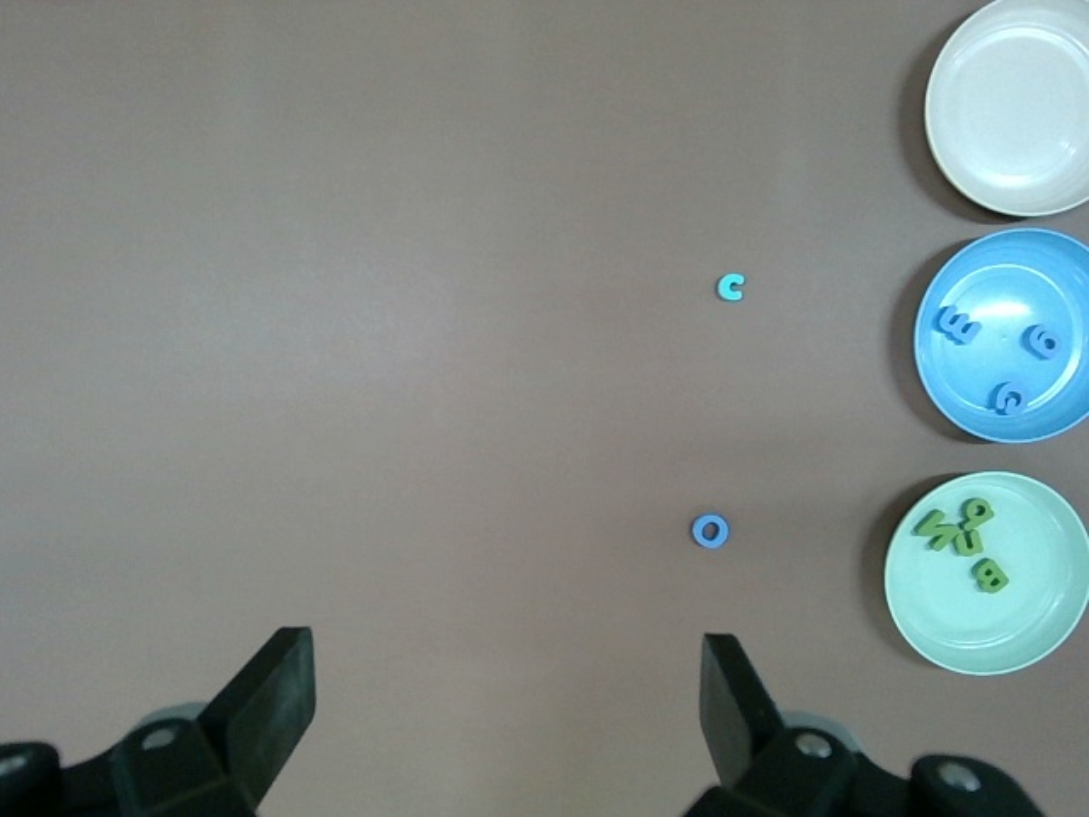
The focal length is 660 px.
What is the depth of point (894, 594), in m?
0.631
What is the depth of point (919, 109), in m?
0.617
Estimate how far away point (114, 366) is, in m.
0.633
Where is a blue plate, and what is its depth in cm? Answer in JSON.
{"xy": [999, 324], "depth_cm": 62.3}
